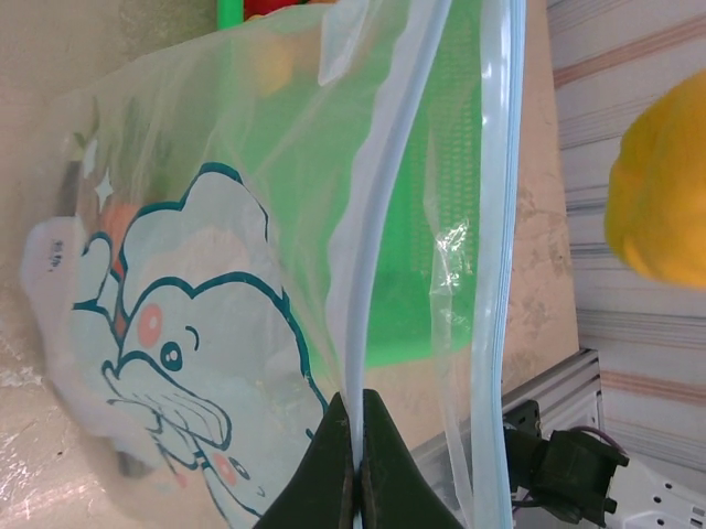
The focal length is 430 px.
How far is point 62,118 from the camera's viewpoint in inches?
10.95

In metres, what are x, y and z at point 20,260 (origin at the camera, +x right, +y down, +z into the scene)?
(-0.207, -0.001, 0.268)

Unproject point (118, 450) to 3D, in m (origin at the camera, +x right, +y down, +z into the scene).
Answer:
(-0.158, 0.129, 0.292)

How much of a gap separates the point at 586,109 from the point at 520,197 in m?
0.234

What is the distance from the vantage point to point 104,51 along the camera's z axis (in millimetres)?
298

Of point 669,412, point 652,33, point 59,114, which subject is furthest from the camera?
point 669,412

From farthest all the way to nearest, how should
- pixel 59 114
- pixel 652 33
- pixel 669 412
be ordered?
pixel 669 412
pixel 652 33
pixel 59 114

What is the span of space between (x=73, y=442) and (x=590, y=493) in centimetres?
45.9

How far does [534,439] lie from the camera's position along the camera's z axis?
504mm

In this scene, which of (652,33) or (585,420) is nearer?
(652,33)

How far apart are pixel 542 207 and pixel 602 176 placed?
14.5 cm

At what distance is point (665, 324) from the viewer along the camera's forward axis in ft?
2.157

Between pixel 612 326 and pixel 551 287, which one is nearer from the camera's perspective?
pixel 551 287

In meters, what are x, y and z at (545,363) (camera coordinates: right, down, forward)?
(0.296, 0.152, 0.642)

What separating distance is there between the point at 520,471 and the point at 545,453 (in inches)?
1.54

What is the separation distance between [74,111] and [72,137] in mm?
18

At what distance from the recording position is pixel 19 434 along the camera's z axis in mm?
266

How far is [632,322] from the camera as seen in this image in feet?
2.273

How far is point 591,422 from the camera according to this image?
0.723 m

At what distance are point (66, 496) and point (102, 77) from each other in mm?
283

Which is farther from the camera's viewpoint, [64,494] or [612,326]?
[612,326]

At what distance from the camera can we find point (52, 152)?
10.84 inches

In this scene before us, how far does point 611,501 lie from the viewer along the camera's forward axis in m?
0.410
